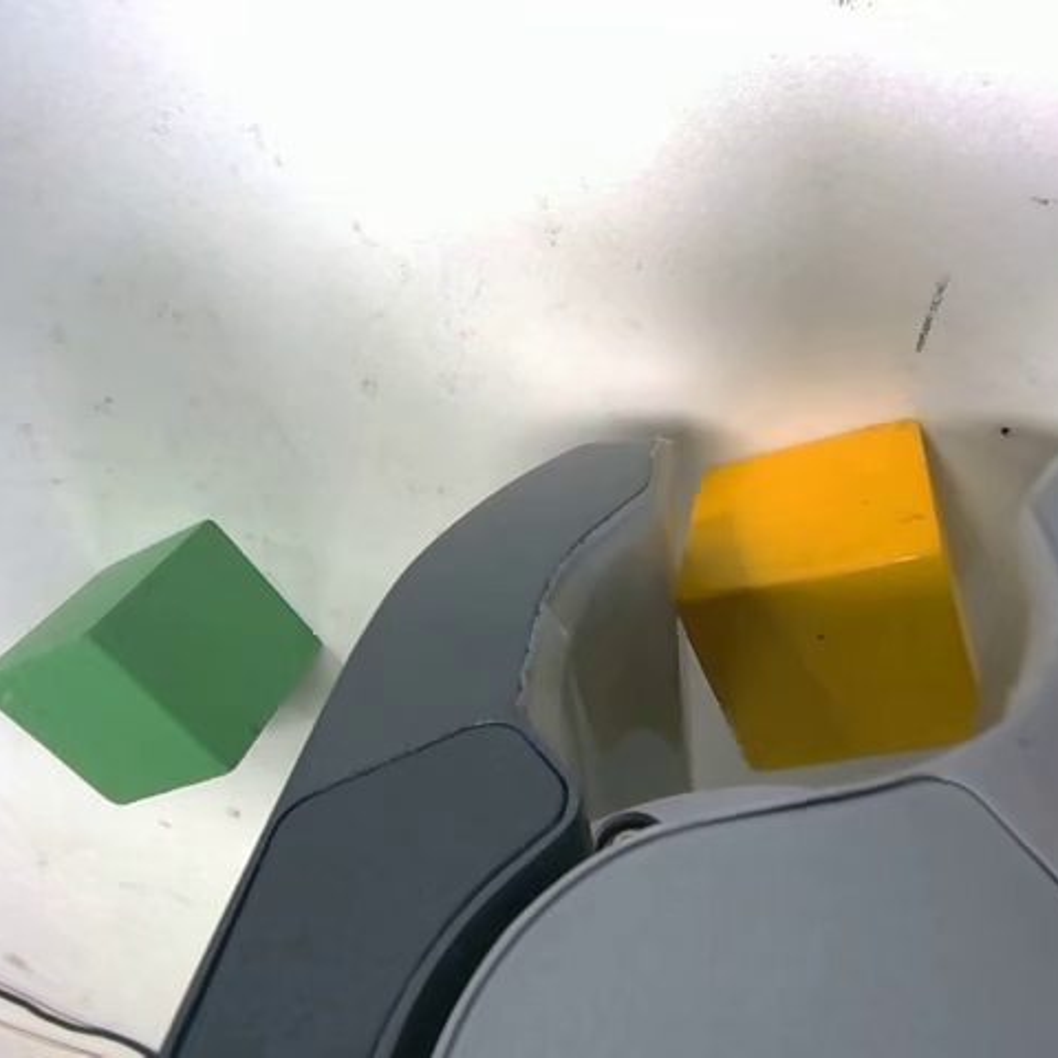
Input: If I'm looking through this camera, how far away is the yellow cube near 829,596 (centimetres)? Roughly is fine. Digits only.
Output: 12
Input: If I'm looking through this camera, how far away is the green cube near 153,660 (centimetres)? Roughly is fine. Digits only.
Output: 17
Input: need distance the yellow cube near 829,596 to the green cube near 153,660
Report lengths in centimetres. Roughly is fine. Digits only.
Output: 13
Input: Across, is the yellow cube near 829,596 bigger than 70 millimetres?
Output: no
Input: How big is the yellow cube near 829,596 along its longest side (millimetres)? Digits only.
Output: 54
